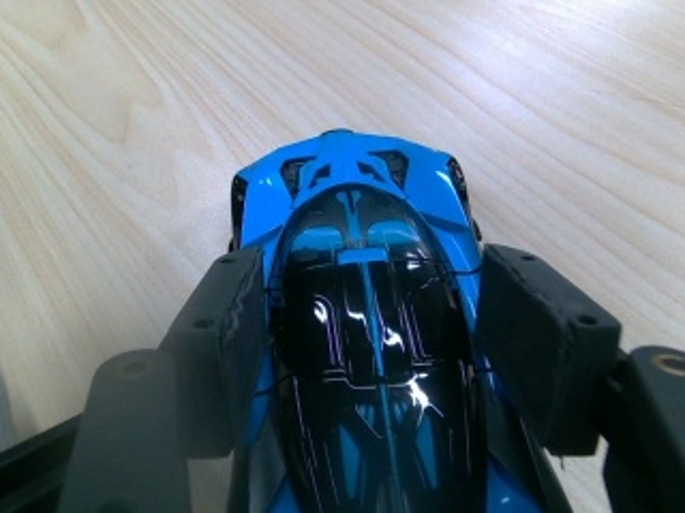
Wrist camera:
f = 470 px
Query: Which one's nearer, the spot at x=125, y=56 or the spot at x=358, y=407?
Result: the spot at x=358, y=407
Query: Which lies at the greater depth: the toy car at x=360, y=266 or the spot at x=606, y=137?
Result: the spot at x=606, y=137
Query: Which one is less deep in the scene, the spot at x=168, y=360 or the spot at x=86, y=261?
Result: the spot at x=168, y=360
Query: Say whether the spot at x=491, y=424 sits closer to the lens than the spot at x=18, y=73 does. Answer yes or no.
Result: yes
